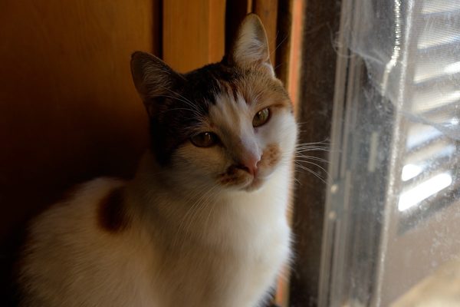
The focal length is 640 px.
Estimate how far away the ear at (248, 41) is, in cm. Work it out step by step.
Edge pixels: (251, 13), (251, 70)
Real size ≈ 4.5 cm
Size in pixels = 70 - 13 = 57 px
Distance from the camera = focal length * real size / size in pixels = 640 * 4.5 / 57 = 50.5 cm
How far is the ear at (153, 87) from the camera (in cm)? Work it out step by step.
Edge pixels: (131, 54), (174, 88)
Real size ≈ 4.2 cm
Size in pixels = sqrt((174 - 131)^2 + (88 - 54)^2) = 55 px
Distance from the camera = focal length * real size / size in pixels = 640 * 4.2 / 55 = 48.9 cm
